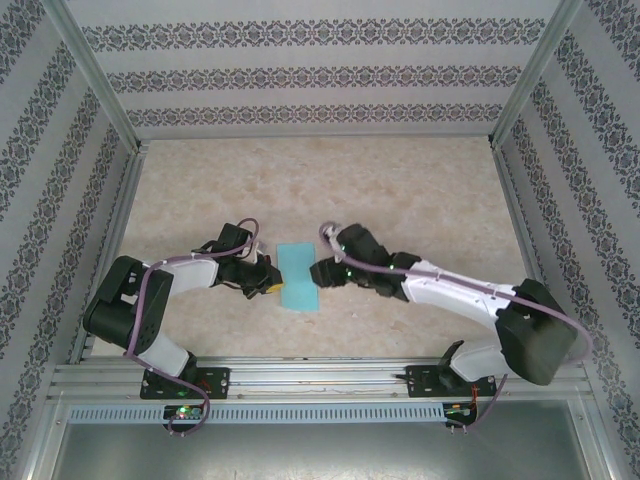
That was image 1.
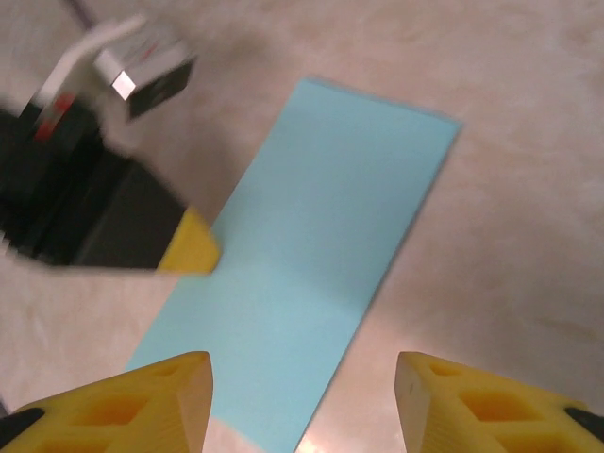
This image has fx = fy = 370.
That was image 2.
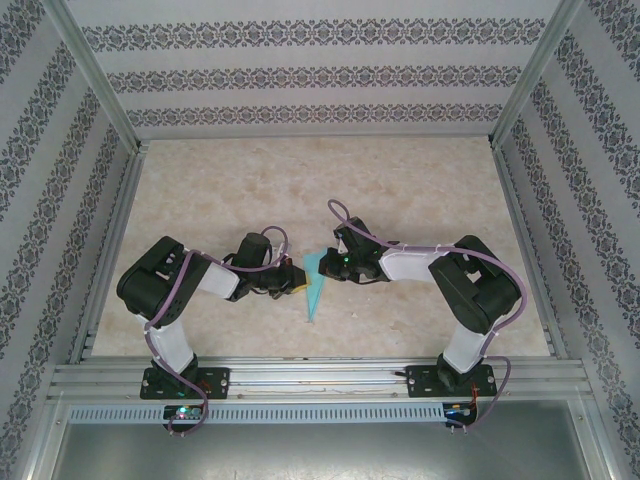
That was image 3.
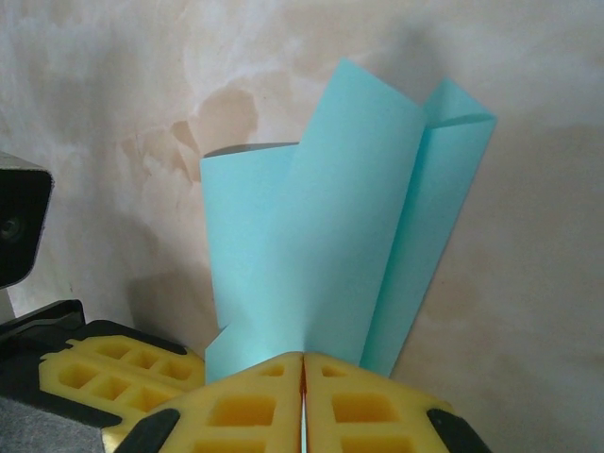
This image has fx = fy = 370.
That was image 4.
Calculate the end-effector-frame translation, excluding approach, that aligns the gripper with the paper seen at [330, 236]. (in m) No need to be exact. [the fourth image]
0.01m to the right and 0.03m up should do it.
